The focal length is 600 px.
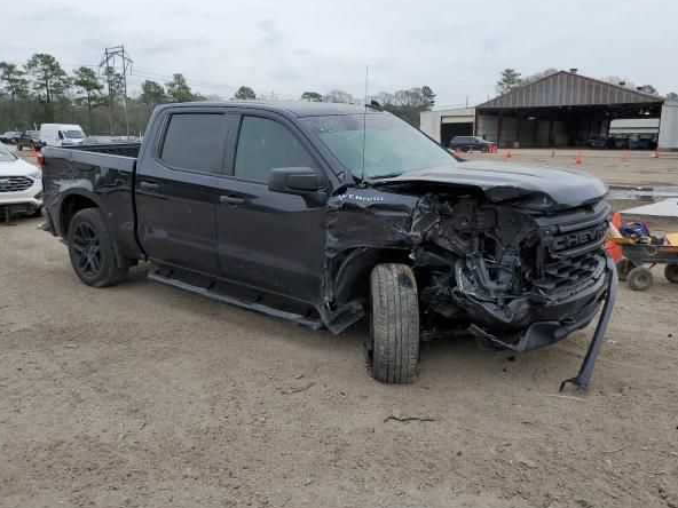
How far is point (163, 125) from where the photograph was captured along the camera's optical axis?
558 centimetres

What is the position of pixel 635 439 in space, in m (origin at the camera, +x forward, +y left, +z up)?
(3.38, -1.66, -1.05)

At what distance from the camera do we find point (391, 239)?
3.91 m

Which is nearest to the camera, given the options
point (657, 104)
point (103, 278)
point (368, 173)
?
point (368, 173)

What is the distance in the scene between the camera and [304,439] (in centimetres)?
343

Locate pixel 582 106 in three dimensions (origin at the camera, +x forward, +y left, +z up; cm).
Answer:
(5731, -2331, 1410)

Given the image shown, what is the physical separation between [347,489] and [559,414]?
4.86 ft

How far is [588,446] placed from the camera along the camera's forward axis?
3.32m

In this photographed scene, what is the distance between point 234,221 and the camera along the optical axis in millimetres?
4774

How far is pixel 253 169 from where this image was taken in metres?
4.74

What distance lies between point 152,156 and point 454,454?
3.85 m

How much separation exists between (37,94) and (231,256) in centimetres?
7108

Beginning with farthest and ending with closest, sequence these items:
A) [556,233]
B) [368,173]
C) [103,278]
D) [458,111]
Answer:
[458,111] > [103,278] > [368,173] > [556,233]

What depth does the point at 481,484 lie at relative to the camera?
3.01 meters

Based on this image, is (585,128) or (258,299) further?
(585,128)

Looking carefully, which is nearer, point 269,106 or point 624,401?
point 624,401

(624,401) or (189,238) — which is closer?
(624,401)

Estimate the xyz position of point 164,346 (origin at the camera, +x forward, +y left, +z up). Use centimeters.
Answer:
(483, 141, -74)

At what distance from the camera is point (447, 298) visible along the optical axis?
12.8 ft

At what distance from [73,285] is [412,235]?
14.3ft

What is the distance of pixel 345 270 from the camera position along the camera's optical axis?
417 cm

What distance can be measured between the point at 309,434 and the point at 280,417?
280 millimetres

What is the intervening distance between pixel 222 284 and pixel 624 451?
11.7ft
